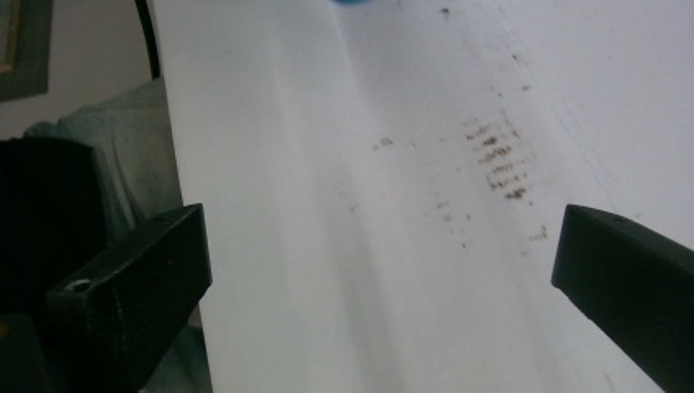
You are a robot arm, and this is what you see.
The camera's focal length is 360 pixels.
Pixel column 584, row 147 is zero centimetres above the table.
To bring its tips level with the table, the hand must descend fourteen centimetres.
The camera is twenty-five centimetres above the table.
